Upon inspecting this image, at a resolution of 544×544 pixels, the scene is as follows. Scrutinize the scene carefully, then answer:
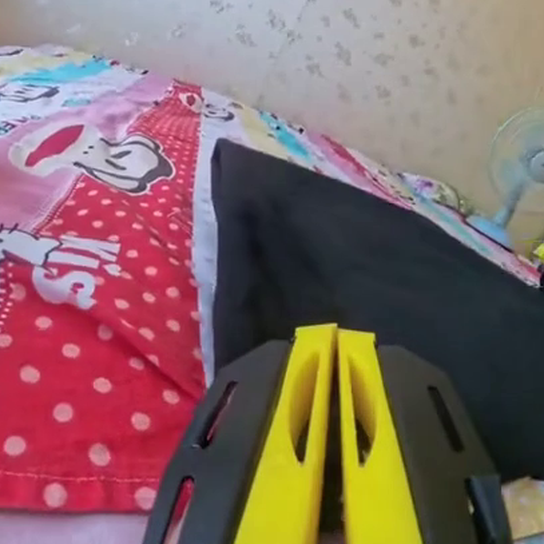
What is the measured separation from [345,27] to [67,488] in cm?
185.7

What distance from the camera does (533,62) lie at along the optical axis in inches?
61.34

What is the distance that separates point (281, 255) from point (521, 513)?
0.267 meters

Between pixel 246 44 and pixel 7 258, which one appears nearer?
pixel 7 258

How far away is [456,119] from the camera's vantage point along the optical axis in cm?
172.3

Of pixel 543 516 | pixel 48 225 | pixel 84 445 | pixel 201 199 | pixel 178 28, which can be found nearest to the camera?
pixel 84 445

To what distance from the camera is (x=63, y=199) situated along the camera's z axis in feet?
1.104

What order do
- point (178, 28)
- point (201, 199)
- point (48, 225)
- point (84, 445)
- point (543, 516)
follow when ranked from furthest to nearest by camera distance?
point (178, 28)
point (201, 199)
point (48, 225)
point (543, 516)
point (84, 445)

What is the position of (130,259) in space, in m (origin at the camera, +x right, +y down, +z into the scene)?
(-0.109, -0.012, 0.282)

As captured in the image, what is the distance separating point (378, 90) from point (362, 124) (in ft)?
0.608

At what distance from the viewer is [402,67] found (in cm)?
159.5

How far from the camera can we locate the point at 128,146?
20.93 inches

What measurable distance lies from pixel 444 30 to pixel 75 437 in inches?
80.68

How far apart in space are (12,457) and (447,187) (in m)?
1.932

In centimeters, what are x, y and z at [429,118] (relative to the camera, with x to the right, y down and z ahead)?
(75.6, -80.2, 171.7)

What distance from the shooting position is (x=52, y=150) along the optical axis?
430 mm

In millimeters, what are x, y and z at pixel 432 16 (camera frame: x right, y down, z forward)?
(688, -1248, 1473)

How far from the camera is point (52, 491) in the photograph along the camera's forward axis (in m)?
0.114

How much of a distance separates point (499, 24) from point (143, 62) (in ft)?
5.497

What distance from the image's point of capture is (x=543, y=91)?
1637 mm

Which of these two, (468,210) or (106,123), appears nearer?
(106,123)

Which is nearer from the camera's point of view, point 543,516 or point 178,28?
point 543,516

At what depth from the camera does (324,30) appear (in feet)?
4.922
